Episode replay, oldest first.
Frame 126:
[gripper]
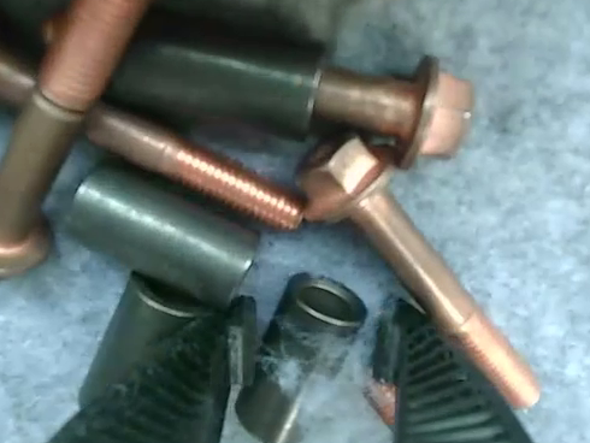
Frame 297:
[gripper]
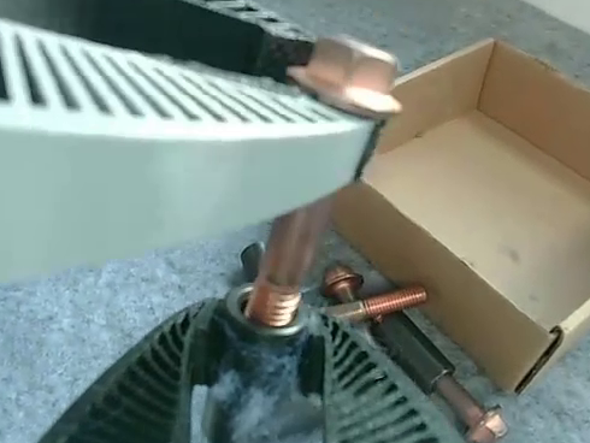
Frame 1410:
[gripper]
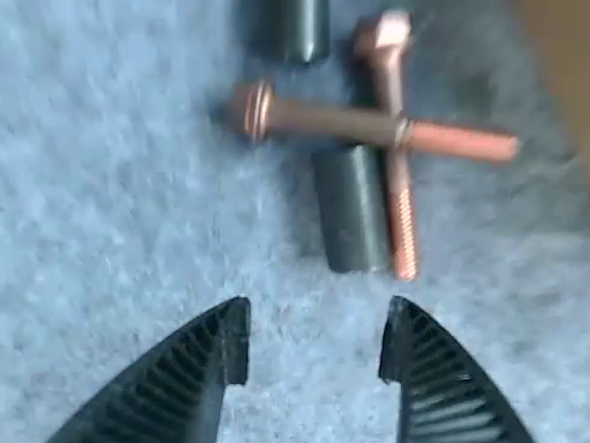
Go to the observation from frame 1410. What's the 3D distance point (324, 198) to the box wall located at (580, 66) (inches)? 2.9
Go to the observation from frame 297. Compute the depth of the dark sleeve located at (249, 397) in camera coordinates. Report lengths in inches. 4.5
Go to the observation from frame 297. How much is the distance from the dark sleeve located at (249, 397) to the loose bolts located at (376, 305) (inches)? 5.2
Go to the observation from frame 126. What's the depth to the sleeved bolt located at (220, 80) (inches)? 3.4
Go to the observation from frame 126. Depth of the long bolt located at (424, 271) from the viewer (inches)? 4.0
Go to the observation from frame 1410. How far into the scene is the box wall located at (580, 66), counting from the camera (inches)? 5.5
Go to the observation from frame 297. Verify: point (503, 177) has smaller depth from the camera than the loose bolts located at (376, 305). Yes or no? no
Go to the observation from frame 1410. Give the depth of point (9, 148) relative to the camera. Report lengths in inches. 5.8
